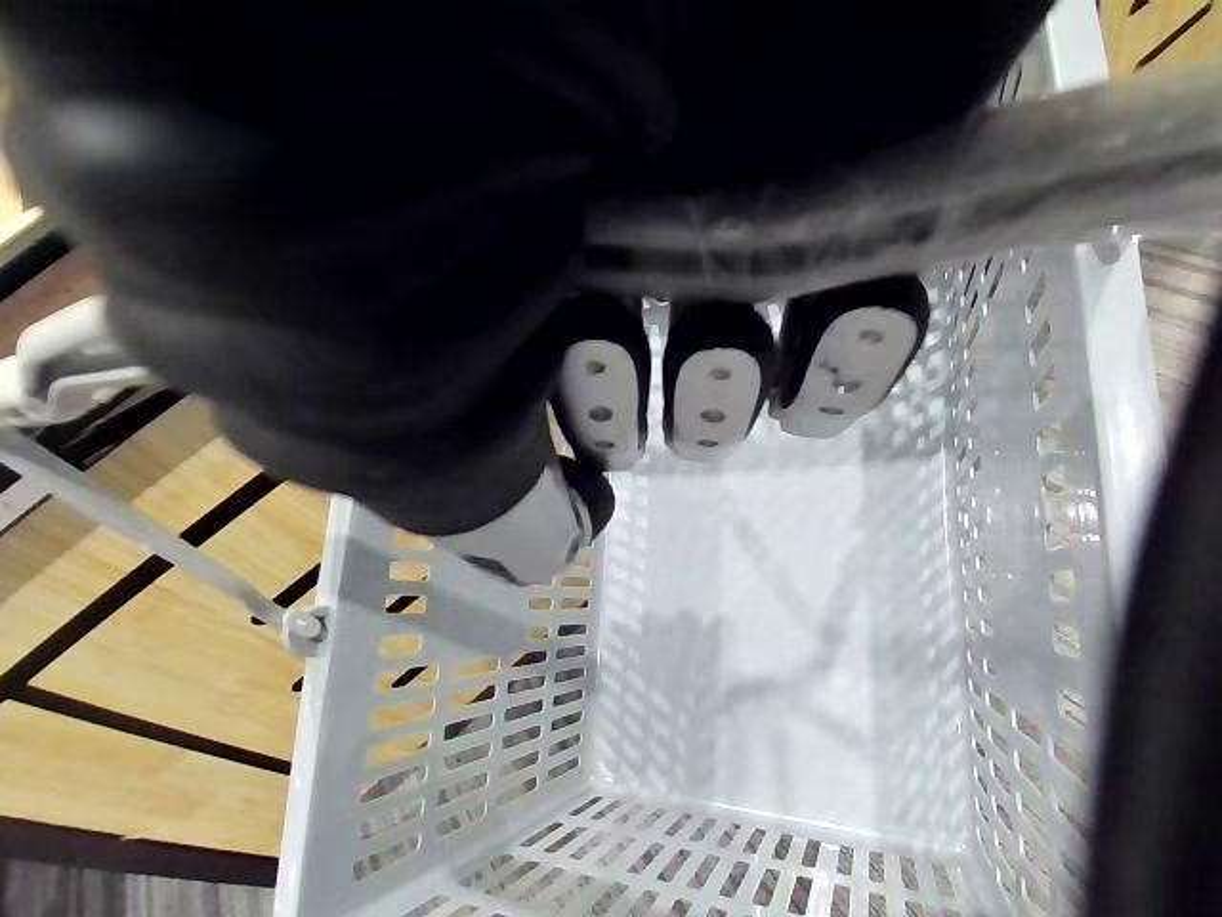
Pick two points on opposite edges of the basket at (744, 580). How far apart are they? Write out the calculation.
Real size ≈ 22.4 cm
Opposite edges: (321, 580), (1123, 580)
Size in pixels = 1123 − 321 = 802 px
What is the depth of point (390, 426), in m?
0.063
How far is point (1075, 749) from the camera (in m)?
0.136
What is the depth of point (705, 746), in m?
0.337
